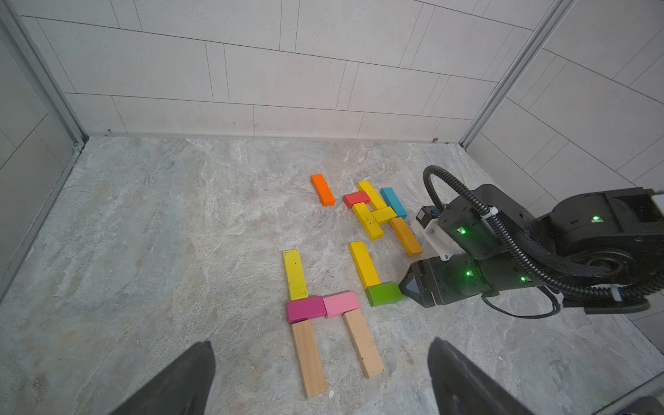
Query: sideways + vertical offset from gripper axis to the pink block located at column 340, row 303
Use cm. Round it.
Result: right by 3 / down by 20
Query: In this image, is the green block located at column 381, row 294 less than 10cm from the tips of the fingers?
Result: No
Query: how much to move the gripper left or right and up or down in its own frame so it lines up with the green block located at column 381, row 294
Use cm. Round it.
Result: right by 10 / down by 21
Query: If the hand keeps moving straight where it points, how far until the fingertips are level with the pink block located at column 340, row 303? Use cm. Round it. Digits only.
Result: 22
